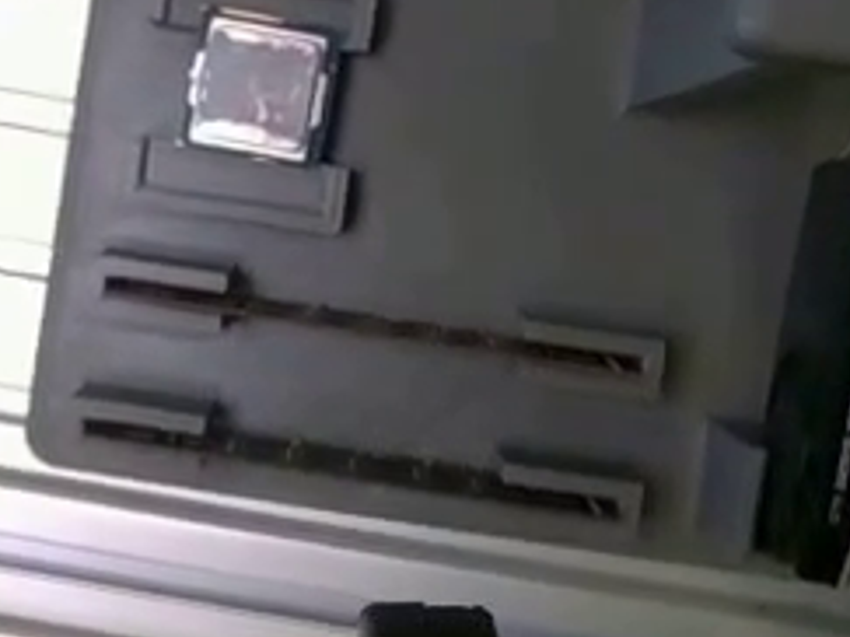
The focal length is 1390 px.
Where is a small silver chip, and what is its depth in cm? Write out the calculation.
Position in the image: (264, 75)
Edges: (189, 74), (327, 99)
Size in pixels = √((327 - 189)² + (99 - 74)²) = 140 px
True size ≈ 3.5 cm
Depth = focal length · true size / size in pixels = 1390 · 3.5 / 140 = 34.8 cm
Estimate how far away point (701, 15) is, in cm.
29.5
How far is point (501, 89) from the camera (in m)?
0.362
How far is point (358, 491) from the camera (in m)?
0.360
